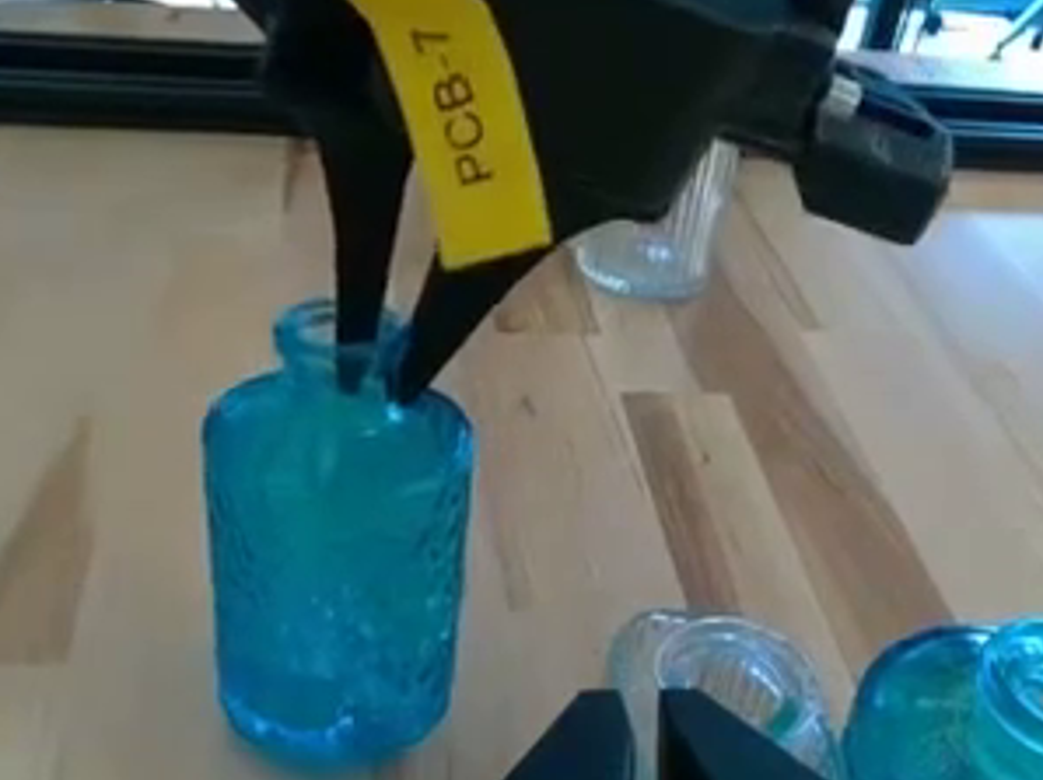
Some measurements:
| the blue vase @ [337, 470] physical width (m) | 0.057 |
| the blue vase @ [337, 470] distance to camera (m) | 0.247 |
